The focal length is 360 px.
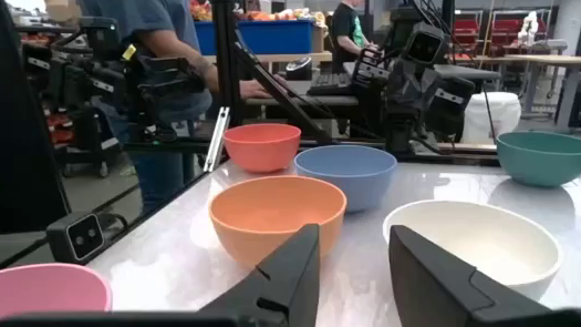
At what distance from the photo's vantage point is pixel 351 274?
391mm

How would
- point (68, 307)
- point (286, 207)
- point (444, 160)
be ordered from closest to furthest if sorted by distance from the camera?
point (68, 307), point (286, 207), point (444, 160)

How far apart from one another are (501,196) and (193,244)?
49.5 cm

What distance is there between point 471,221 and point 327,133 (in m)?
0.52

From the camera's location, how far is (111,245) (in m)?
0.48

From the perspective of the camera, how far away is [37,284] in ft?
0.98

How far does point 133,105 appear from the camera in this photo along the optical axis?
0.91 metres

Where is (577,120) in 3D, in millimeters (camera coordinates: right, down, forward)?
(3404, -519, 4018)

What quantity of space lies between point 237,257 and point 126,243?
0.20 metres

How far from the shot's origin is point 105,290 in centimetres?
26.9

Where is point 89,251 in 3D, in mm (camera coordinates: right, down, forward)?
(-241, 106, 448)

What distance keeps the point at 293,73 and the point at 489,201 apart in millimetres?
1609

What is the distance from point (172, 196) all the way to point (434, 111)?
18.11 inches

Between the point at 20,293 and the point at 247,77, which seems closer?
the point at 20,293

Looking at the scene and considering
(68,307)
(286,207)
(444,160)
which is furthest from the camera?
(444,160)

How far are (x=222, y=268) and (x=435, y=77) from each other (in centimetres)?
40.0

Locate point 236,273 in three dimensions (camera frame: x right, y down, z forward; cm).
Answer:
(-6.1, 12.5, 41.3)

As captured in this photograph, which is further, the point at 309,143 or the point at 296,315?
the point at 309,143

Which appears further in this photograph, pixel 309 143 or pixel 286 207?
pixel 309 143

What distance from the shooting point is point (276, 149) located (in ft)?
2.24

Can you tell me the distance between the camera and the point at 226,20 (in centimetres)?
79.6

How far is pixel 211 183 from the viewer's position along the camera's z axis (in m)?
0.70

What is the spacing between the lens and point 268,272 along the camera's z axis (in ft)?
0.24
